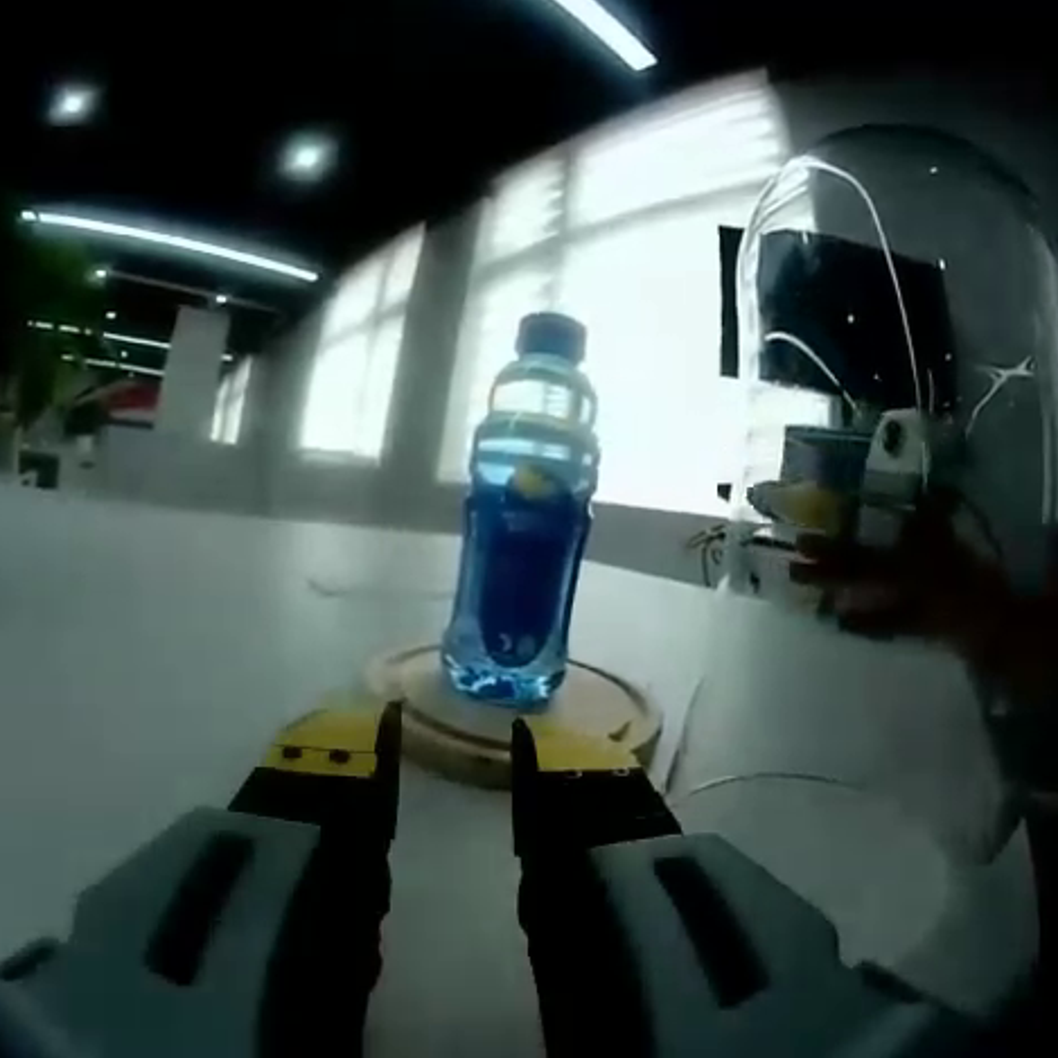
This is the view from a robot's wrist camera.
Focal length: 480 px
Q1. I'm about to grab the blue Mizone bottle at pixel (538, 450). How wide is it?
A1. 6.2cm.

